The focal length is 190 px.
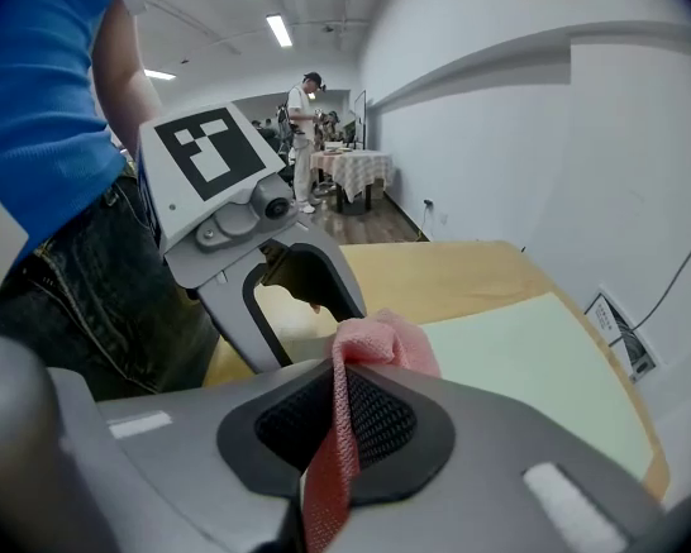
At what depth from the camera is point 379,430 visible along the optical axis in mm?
71

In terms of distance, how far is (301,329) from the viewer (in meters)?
0.232

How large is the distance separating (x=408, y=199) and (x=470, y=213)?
1.123 meters

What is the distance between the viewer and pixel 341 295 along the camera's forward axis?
160 millimetres

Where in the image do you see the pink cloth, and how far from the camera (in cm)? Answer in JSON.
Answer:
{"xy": [375, 343], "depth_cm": 11.1}

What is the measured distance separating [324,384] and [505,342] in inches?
6.53

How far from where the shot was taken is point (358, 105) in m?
2.916

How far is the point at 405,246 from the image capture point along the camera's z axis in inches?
14.78

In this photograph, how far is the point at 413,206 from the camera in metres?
1.947

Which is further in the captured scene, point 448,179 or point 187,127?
point 448,179

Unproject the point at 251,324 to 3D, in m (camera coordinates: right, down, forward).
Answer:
(-0.056, 0.030, 0.107)

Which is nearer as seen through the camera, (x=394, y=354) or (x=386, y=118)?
(x=394, y=354)

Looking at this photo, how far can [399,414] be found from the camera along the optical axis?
0.207 ft

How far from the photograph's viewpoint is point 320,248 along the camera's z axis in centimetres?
15.6

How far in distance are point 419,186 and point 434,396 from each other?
2.039 meters

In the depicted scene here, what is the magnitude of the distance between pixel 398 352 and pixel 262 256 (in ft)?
0.362

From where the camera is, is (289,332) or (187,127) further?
(289,332)

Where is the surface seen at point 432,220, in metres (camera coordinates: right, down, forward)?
(0.779, -0.490, 1.583)
